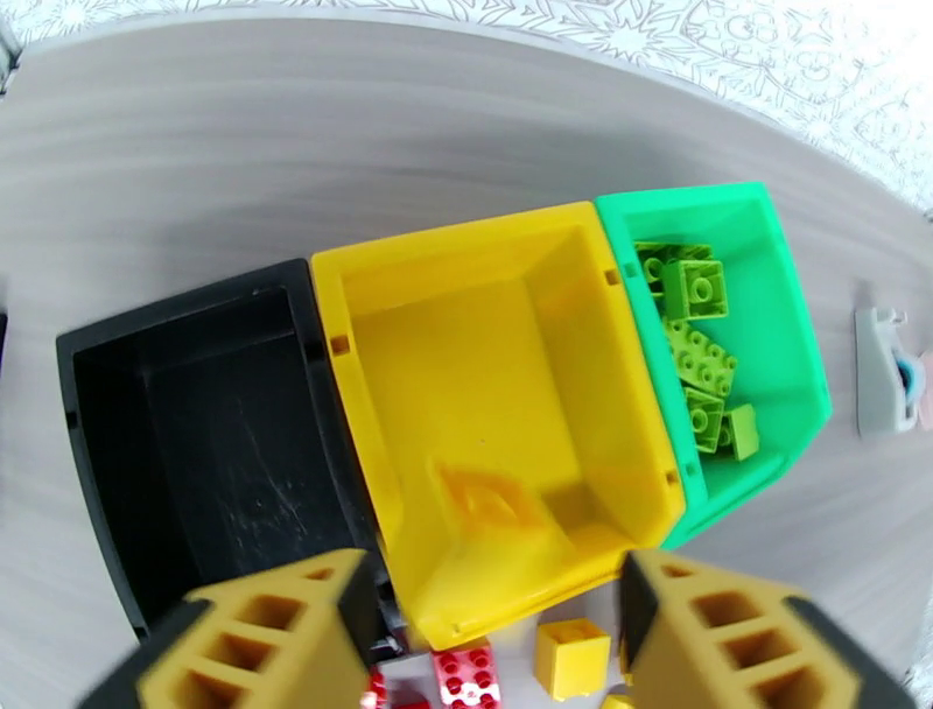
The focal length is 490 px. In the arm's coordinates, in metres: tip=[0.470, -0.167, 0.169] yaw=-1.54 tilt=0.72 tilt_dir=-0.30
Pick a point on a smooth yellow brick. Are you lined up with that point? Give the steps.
Smooth yellow brick: pixel (572, 651)
Where the gripper would land if it went straight down: (400, 498)
Gap right in the image: about 0.084 m
Gap up in the image: about -0.086 m
Image right, in the arm's axes = (cos(yaw), sin(yaw)) = (cos(-1.54), sin(-1.54)) = (0.031, -1.000)
Image up, in the arm's axes = (-sin(yaw), cos(yaw)) = (1.000, 0.031)
Move = gap right * image right + gap up * image up = 0.084 * (0.031, -1.000) + (-0.086) * (1.000, 0.031) = (-0.083, -0.087) m
Goal = tip + move = (0.470, -0.167) + (-0.083, -0.087) = (0.387, -0.254) m
Distance to move = sqrt((-0.083)^2 + (-0.087)^2) = 0.120 m
Lined up (within 0.02 m)? 0.120 >= 0.02, so no
